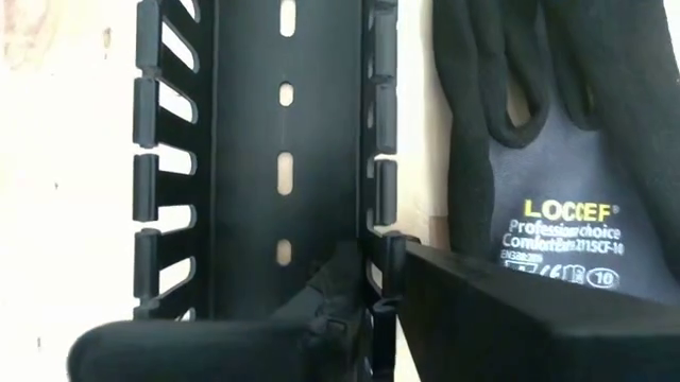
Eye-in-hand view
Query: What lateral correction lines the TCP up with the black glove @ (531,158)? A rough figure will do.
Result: 2 in to the right
